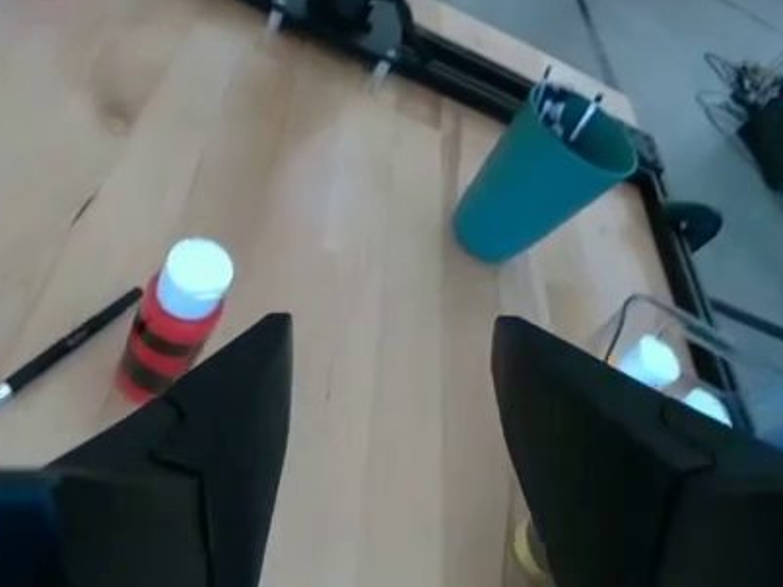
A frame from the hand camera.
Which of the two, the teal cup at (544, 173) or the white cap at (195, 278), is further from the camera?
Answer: the teal cup
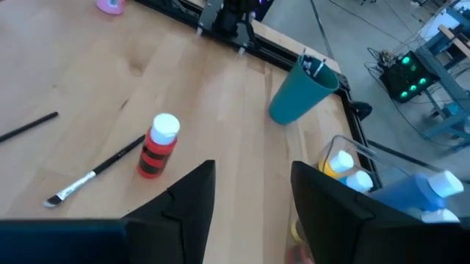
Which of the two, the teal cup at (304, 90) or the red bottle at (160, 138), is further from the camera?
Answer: the teal cup
